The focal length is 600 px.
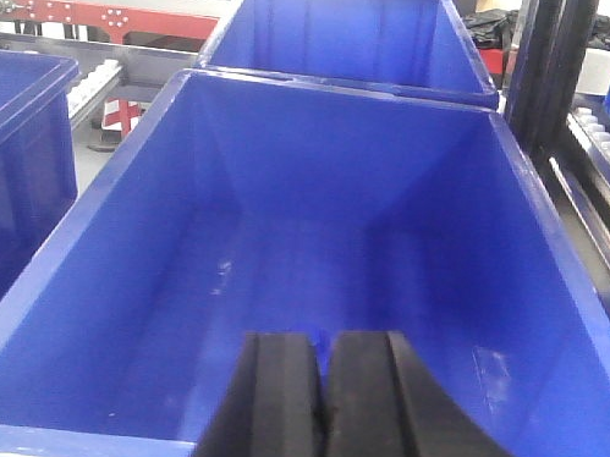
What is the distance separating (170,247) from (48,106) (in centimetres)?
18.4

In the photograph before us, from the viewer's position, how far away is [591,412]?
348 millimetres

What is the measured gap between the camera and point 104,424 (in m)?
0.46

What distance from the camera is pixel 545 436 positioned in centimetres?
40.0

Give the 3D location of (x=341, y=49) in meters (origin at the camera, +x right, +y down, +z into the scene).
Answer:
(0.067, -0.327, 1.092)

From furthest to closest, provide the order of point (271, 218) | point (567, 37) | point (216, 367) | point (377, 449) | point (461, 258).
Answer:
point (567, 37)
point (271, 218)
point (461, 258)
point (216, 367)
point (377, 449)

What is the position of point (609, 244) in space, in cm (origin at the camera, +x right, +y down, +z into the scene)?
(36.1, 2.0, 71.2)

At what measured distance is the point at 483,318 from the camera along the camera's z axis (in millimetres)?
559

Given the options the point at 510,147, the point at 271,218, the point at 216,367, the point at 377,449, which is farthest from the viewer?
the point at 271,218

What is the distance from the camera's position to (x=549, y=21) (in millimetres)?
825

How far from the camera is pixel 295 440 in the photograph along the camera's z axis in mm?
84

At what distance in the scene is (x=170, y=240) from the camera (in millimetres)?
619

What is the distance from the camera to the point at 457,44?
873mm

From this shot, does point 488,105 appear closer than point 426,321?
No

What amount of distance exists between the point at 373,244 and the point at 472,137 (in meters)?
0.17

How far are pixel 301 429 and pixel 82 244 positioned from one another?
0.34m

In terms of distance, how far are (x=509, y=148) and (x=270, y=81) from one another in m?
0.26

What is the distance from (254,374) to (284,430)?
0.02 meters

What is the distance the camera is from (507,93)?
0.87 m

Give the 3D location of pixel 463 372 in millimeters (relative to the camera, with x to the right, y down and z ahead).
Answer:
(139, 126, 532)

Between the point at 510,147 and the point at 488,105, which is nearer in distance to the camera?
the point at 510,147

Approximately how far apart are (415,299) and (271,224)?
0.644 feet
